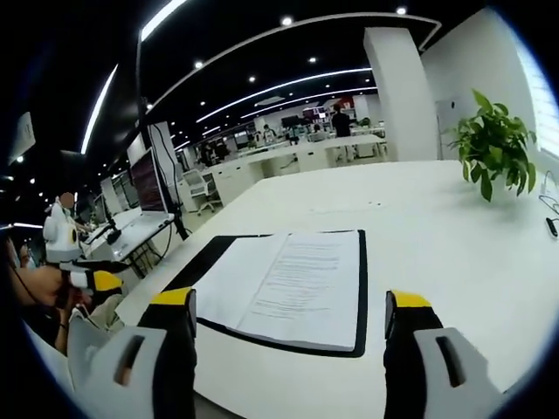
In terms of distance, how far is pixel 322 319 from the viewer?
9.48 inches

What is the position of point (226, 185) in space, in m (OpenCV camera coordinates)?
(-0.977, -0.471, 2.877)

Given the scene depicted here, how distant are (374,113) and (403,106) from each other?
169.76 inches

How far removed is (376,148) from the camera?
4.273 meters

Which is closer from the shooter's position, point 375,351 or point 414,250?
point 375,351

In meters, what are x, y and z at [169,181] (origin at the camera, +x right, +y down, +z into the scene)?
(-2.907, -0.828, 3.887)

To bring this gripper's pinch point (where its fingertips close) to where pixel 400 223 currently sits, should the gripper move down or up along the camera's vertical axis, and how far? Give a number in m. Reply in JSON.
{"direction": "up", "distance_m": 0.037}

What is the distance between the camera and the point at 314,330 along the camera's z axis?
0.743 feet

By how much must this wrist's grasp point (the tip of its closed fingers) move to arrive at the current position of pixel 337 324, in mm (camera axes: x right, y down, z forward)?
(70, 98, 100)

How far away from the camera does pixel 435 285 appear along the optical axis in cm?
22.6

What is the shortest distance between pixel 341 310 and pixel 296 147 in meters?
2.834

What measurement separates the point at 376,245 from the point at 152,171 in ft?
2.251

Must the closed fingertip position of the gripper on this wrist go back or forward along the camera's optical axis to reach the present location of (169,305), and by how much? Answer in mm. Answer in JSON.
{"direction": "back", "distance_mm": 22}

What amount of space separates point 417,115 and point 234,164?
2905mm

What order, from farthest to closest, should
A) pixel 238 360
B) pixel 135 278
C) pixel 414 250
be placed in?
pixel 135 278 > pixel 414 250 > pixel 238 360

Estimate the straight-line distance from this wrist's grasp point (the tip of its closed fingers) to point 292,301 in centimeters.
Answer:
18.7

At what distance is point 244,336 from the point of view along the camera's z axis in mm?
249

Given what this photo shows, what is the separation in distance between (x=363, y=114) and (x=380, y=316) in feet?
22.407

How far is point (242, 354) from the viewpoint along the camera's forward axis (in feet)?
0.712

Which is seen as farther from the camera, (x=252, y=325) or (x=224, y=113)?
(x=224, y=113)

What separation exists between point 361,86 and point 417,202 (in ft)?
21.676

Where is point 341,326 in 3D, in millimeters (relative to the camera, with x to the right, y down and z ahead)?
(79, 160, 219)

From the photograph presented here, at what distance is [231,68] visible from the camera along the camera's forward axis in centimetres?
301.6

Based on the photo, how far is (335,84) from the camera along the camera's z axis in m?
5.026

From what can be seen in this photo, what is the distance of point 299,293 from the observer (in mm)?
303

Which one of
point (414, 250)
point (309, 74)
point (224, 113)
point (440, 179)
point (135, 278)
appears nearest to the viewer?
point (414, 250)
